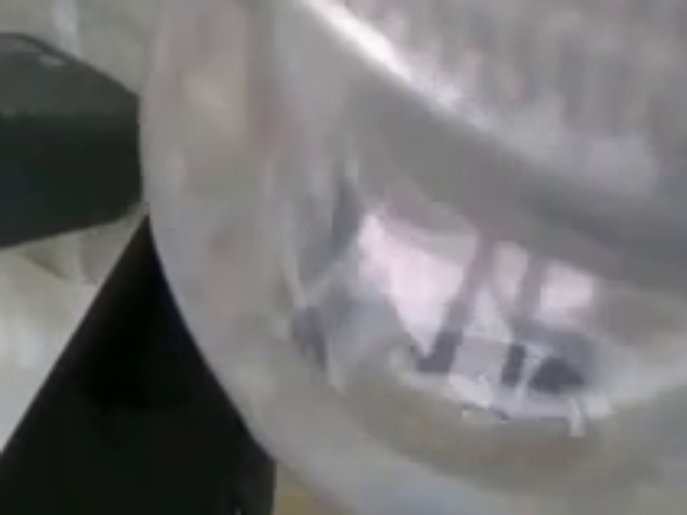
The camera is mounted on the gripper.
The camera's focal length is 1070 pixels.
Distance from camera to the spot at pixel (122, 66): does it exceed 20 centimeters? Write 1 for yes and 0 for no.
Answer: 1
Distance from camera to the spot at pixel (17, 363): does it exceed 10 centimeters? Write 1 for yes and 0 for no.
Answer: 1
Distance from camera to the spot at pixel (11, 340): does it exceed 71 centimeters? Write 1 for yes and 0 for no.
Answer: 0
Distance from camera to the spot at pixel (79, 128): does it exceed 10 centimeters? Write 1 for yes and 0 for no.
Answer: 1
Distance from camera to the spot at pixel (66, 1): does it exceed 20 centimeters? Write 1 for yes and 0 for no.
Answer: 1
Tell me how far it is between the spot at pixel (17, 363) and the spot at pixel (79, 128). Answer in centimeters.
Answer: Best guess: 6.9 centimeters.
